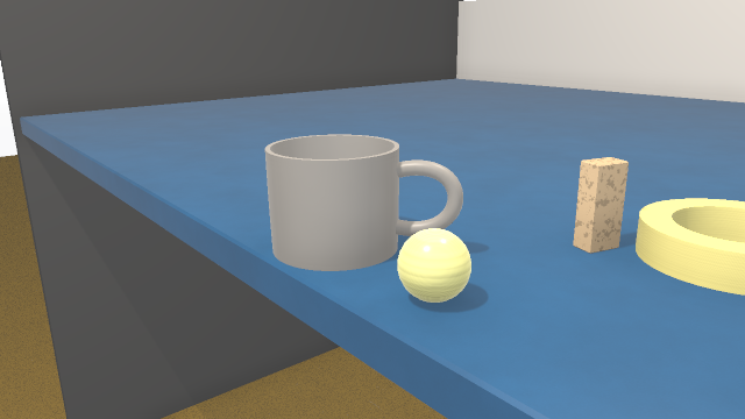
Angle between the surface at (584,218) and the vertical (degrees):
0
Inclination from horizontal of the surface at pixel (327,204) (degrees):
89
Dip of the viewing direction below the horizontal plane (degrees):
17
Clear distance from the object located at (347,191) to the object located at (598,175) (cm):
7.9
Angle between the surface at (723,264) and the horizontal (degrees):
90
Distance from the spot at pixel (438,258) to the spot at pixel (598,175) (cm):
13.8
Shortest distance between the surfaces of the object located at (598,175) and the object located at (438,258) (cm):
10.7
